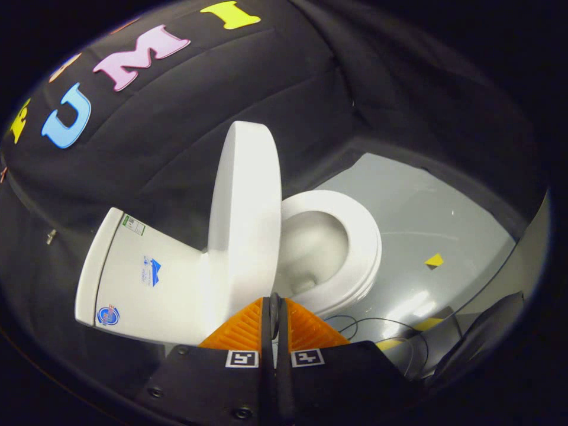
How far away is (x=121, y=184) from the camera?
63.4 cm

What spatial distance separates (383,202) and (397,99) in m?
0.61

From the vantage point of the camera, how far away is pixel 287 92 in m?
0.71

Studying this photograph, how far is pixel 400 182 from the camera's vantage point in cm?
85.9

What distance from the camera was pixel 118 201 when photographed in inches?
26.45

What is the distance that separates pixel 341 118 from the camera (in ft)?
3.06

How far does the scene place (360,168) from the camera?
3.489ft

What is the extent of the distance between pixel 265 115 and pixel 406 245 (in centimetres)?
88.8

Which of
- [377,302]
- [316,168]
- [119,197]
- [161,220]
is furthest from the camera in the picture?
[316,168]

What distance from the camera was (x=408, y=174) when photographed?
0.86 metres

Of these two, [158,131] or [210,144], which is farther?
[210,144]

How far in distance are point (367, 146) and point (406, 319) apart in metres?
1.09

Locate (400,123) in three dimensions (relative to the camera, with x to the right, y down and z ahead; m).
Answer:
(0.619, -0.535, 0.748)

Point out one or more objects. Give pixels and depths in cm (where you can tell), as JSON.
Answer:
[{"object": "toilet lid", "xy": [245, 213]}, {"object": "toilet seat", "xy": [366, 236]}, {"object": "small yellow marker", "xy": [434, 260]}, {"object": "tank", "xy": [142, 278]}, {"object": "grey floor", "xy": [420, 207], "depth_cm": 72.4}, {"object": "bowl", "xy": [311, 248]}]

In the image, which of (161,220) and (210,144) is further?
(161,220)

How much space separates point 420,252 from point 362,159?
748 mm

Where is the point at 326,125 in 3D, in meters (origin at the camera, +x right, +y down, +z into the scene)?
(0.245, -0.556, 0.937)

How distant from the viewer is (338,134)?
3.335 ft
